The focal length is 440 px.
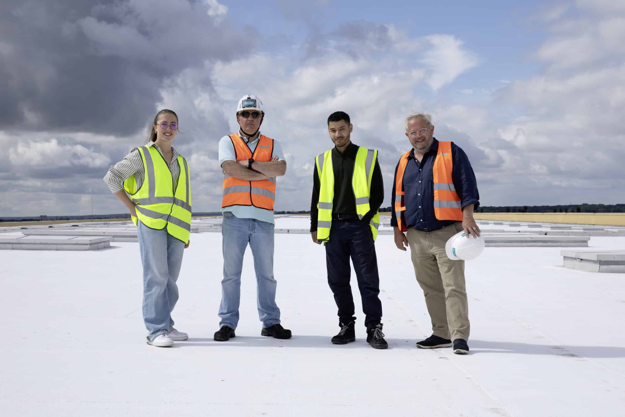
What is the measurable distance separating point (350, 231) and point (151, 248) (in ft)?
5.92

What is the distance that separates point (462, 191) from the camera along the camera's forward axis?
3902 millimetres

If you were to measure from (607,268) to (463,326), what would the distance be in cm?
641

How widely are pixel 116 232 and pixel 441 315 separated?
15.5 metres

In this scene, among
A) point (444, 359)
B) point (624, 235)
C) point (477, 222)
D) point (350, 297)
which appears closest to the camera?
point (444, 359)

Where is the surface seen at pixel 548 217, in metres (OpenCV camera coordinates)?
(22.78, 0.87, 42.94)

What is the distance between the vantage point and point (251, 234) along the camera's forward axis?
168 inches

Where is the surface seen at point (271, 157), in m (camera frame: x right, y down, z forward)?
(-0.40, -0.50, 4.38)

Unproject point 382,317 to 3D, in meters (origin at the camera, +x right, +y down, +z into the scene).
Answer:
(0.81, 1.26, 5.14)

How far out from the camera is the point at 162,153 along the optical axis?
4.20 metres

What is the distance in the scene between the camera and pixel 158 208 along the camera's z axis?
13.2 feet

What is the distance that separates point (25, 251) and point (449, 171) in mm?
13101

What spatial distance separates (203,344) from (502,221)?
4011cm

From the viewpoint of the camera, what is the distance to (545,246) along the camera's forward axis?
14.6 metres

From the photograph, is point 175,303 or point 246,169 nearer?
point 246,169

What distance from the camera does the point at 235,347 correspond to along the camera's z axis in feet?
12.7

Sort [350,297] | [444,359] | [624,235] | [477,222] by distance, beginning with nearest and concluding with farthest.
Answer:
1. [444,359]
2. [350,297]
3. [624,235]
4. [477,222]

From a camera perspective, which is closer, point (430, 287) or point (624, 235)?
point (430, 287)

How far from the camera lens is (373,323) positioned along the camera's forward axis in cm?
404

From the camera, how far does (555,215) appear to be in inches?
1656

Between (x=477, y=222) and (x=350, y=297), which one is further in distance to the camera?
(x=477, y=222)

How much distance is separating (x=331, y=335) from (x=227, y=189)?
174cm

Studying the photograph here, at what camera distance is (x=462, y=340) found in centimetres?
377
